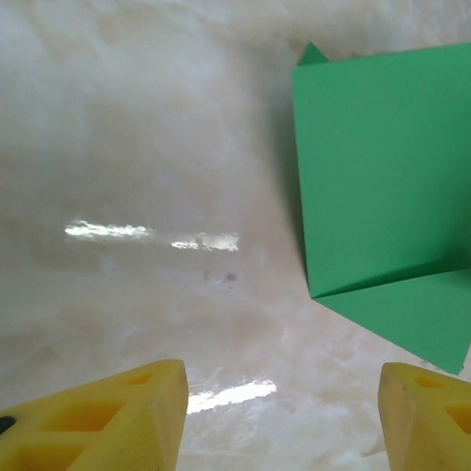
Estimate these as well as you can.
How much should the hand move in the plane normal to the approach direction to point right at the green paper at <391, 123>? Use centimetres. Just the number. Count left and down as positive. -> (-3.8, -4.8)
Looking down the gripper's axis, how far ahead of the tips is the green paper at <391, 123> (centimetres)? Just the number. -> 7.5
